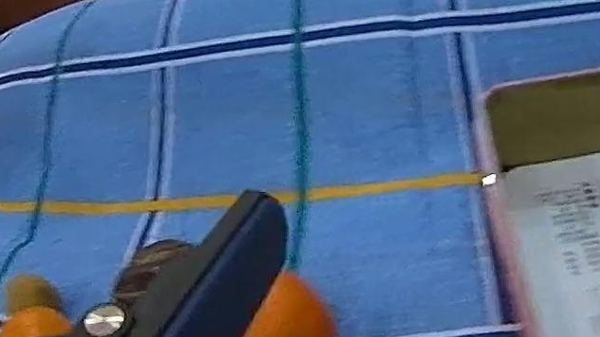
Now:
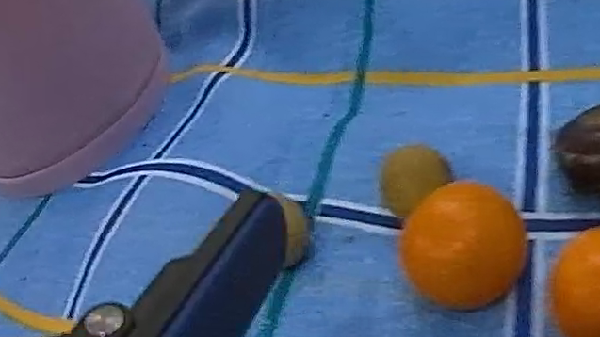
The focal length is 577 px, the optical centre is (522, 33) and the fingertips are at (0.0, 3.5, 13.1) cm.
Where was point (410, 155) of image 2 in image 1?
[23, 281]
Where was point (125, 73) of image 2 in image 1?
out of view
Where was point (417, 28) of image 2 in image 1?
[81, 161]
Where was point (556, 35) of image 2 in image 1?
[176, 164]
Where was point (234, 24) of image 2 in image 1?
out of view
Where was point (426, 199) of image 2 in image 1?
[14, 320]
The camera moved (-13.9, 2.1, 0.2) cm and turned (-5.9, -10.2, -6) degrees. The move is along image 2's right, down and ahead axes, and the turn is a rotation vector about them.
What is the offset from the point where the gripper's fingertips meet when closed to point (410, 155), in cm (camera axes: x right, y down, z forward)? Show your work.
Match in image 1: (23, 281)
Lens distortion: too large to triangulate
Estimated depth ≈ 18.7 cm
Right of the camera ≈ -3.7 cm
Down from the camera ≈ 4.1 cm
From the fingertips = (right, down, depth) - fingertips = (-3.7, 4.1, 18.7) - (0.0, 3.5, 13.1) = (-3.7, 0.6, 5.6) cm
Between the fingers? no
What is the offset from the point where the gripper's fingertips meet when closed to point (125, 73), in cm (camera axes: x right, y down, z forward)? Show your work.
Match in image 1: out of view, so can't triangulate
Estimated depth ≈ 22.8 cm
Right of the camera ≈ -19.0 cm
Down from the camera ≈ 1.9 cm
From the fingertips = (right, down, depth) - fingertips = (-19.0, 1.9, 22.8) - (0.0, 3.5, 13.1) = (-19.0, -1.6, 9.7) cm
Between the fingers? no
